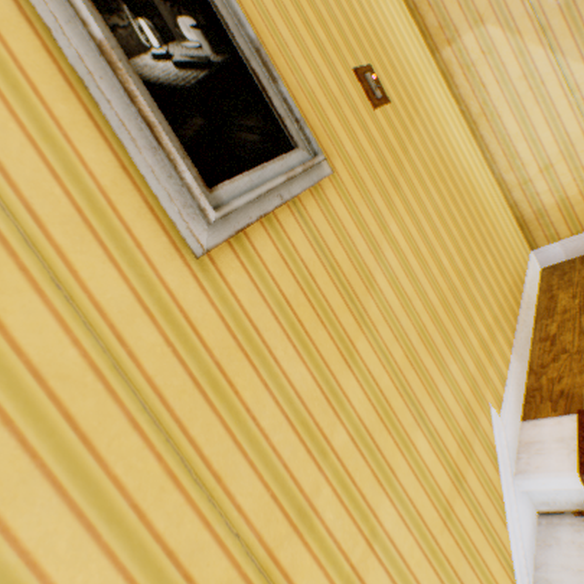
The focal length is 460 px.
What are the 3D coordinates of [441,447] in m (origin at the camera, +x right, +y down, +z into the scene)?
(0.53, 0.55, 1.66)

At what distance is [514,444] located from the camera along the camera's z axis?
2.12m

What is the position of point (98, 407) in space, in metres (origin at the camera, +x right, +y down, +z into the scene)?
(-0.34, 0.20, 0.81)

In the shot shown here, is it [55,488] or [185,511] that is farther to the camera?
[185,511]

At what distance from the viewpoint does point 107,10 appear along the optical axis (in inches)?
43.5

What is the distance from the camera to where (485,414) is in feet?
6.63

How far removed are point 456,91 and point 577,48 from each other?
0.76 metres

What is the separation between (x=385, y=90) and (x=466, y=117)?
131cm

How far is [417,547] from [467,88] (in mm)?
3112

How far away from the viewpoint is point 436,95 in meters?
3.11

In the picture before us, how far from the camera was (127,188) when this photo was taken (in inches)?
39.7

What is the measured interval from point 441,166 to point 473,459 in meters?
1.66

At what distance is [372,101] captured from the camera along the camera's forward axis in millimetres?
2220

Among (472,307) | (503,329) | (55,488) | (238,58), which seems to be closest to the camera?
(55,488)

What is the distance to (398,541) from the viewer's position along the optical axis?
1.31m

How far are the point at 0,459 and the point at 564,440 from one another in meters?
2.14

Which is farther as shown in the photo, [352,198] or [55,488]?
[352,198]

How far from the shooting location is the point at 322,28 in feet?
6.81

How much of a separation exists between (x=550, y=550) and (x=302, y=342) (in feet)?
4.87

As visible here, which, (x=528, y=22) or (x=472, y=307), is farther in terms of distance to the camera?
(x=528, y=22)

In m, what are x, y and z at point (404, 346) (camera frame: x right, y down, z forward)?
(0.41, 0.20, 1.69)

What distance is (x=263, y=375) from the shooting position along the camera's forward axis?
3.70ft

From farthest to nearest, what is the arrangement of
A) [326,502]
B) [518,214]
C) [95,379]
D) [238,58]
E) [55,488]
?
[518,214] → [238,58] → [326,502] → [95,379] → [55,488]
